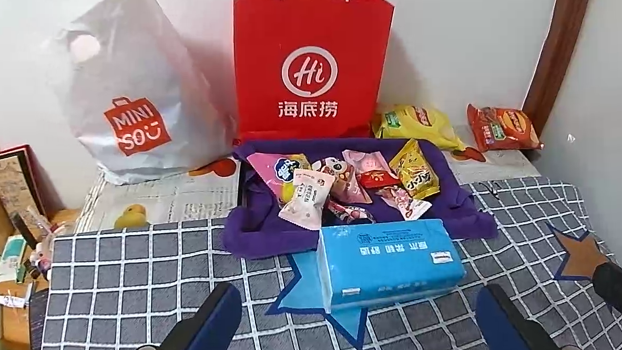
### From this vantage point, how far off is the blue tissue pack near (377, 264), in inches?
The depth is 13.2 inches.

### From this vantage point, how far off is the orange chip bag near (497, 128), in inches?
The depth is 26.1 inches.

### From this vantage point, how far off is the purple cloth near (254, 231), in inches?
The depth is 15.6 inches.

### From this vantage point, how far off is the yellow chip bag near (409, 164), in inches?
The depth is 17.9 inches.

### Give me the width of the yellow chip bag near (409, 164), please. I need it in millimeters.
That'd be about 48 millimeters.

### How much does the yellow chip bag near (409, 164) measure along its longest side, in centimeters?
Maybe 8.1 centimeters.

